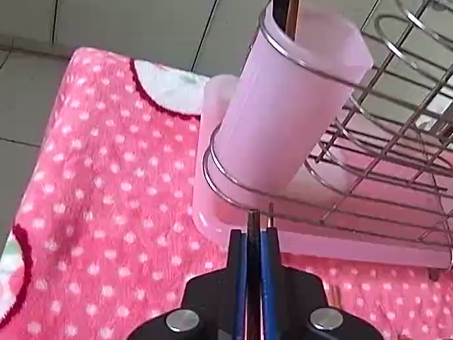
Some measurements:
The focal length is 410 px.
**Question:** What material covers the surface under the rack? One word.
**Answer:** Cloth

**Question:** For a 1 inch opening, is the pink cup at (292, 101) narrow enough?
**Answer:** No.

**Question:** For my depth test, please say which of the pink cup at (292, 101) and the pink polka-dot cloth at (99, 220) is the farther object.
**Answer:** Probably the pink polka-dot cloth.

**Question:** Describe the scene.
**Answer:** A metal wire dish rack with a pink tray and a pink plastic utensil holder sits on a pink cloth with white polka dots. Slim dark and brown sticks stand in the holder, and grey tiles are visible behind. The black gripper's fingers reach in from the bottom of the view.

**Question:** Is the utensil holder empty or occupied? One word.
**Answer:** Occupied

